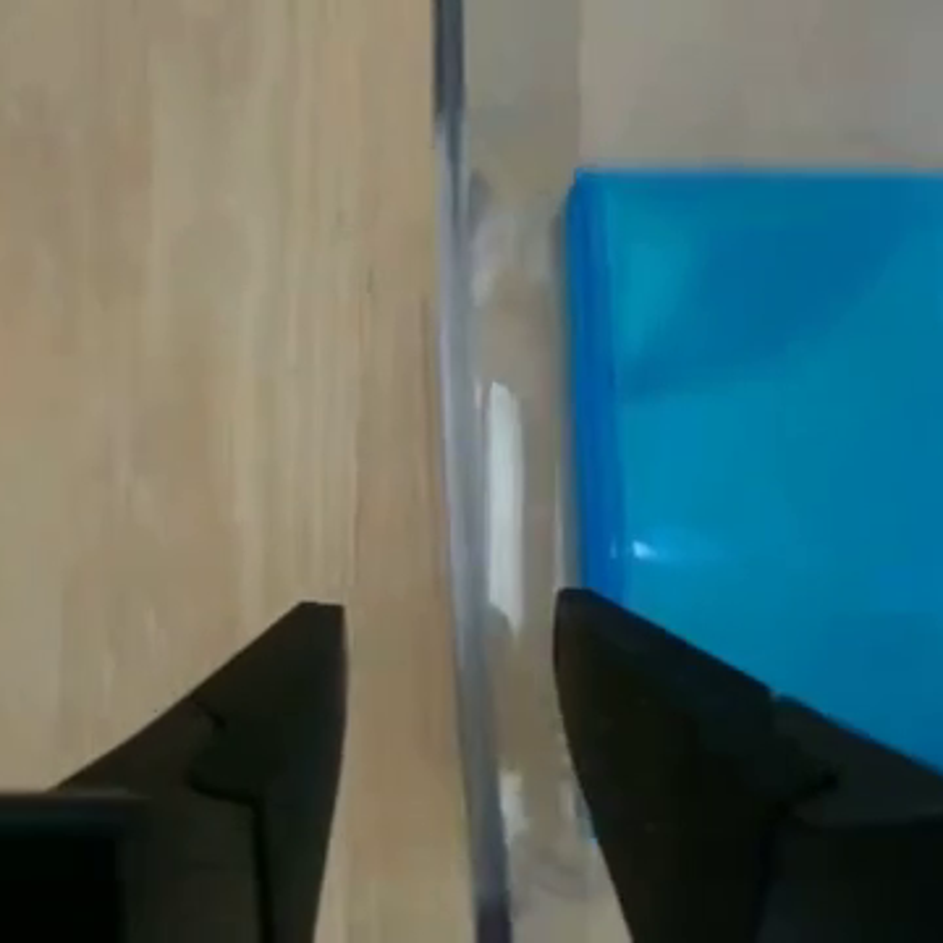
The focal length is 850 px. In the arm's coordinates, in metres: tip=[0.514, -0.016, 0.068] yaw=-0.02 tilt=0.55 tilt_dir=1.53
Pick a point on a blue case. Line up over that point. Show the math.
Blue case: at (886, 352)
Going straight down, the gripper lands at: (416, 629)
Error right in the picture ≈ 0.096 m
Error up in the picture ≈ 0.056 m
Picture right, in the arm's axes = (cos(yaw), sin(yaw)) = (cos(-0.02), sin(-0.02)) = (1.000, -0.020)
Picture up, in the arm's axes = (-sin(yaw), cos(yaw)) = (0.020, 1.000)
Move = error right · picture right + error up · picture up = 0.096 · (1.000, -0.020) + 0.056 · (0.020, 1.000) = (0.097, 0.054) m
New position = tip + move = (0.514, -0.016) + (0.097, 0.054) = (0.611, 0.038) m
Length of the move = √(0.097² + 0.054²) = 0.111 m
Lined up before moving (within 0.02 m)? 0.111 ≥ 0.02, so no
